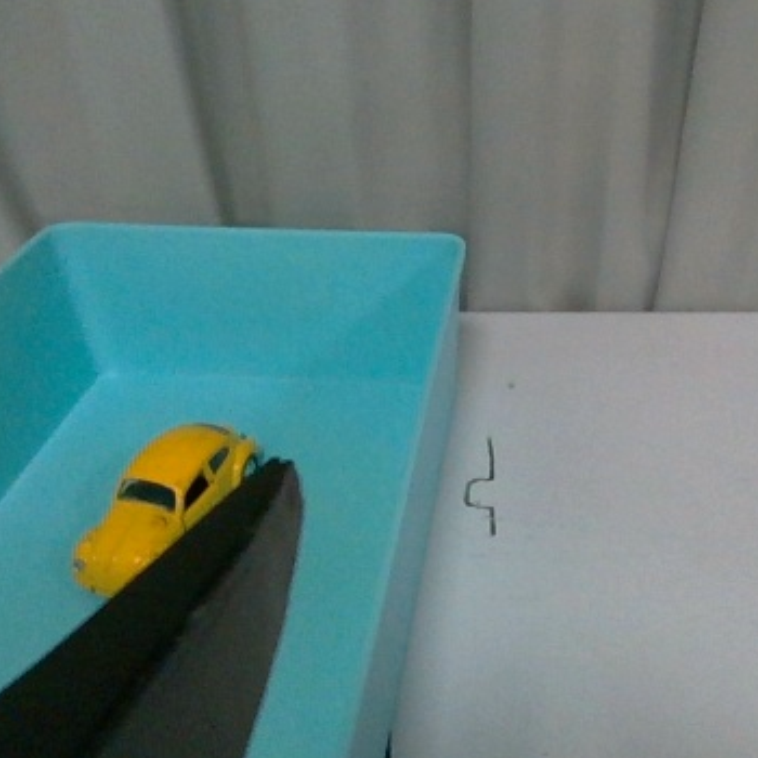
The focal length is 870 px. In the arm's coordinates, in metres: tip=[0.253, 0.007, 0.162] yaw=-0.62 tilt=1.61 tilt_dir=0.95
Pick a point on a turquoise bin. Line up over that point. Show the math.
Turquoise bin: pixel (382, 403)
Spot straight below the gripper: below the picture
Error right in the picture ≈ -0.077 m
Error up in the picture ≈ 0.341 m
Picture right, in the arm's axes = (cos(yaw), sin(yaw)) = (cos(-0.62), sin(-0.62)) = (0.814, -0.581)
Picture up, in the arm's axes = (-sin(yaw), cos(yaw)) = (0.581, 0.814)
Move = error right × picture right + error up × picture up = -0.077 × (0.814, -0.581) + 0.341 × (0.581, 0.814) = (0.135, 0.322) m
Goal = tip + move = (0.253, 0.007) + (0.135, 0.322) = (0.388, 0.329) m
Length of the move = √(0.135² + 0.322²) = 0.349 m
Lined up already (within 0.02 m)? 0.349 ≥ 0.02, so no
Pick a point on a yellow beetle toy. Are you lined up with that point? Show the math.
Yellow beetle toy: pixel (165, 501)
Spot straight below the gripper: below the picture
Error right in the picture ≈ -0.161 m
Error up in the picture ≈ 0.225 m
Picture right, in the arm's axes = (cos(yaw), sin(yaw)) = (cos(-0.62), sin(-0.62)) = (0.814, -0.581)
Picture up, in the arm's axes = (-sin(yaw), cos(yaw)) = (0.581, 0.814)
Move = error right × picture right + error up × picture up = -0.161 × (0.814, -0.581) + 0.225 × (0.581, 0.814) = (0.000, 0.277) m
Goal = tip + move = (0.253, 0.007) + (0.000, 0.277) = (0.253, 0.284) m
Length of the move = √(0.000² + 0.277²) = 0.277 m
Lined up (within 0.02 m)? 0.277 ≥ 0.02, so no
